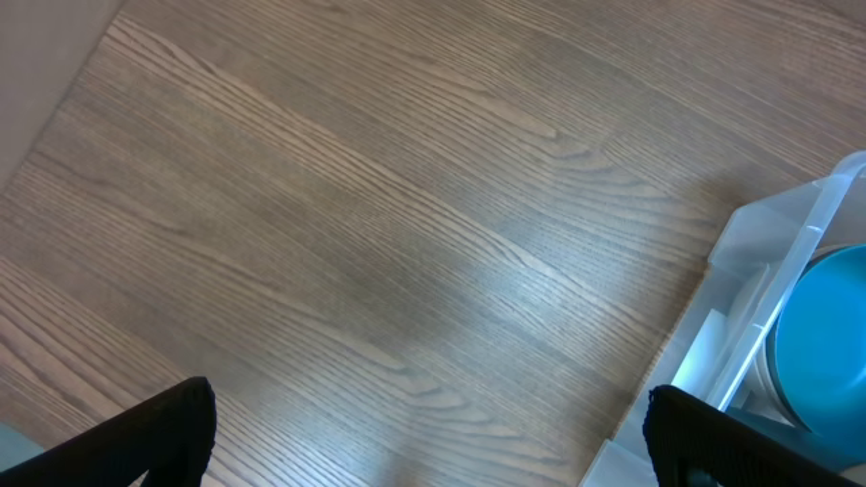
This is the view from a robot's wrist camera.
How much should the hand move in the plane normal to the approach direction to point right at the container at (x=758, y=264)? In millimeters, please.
To line the gripper up with the container at (x=758, y=264) in its own frame, it should move 281 millimeters to the right and 109 millimeters down.
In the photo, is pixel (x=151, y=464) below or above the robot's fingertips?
Pixel (x=151, y=464) appears below the robot's fingertips in the photo.
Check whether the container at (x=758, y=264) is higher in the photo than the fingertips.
Yes.
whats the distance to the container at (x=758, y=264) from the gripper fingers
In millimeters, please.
From the end effector fingertips to the container at (x=758, y=264) it is 399 millimeters.
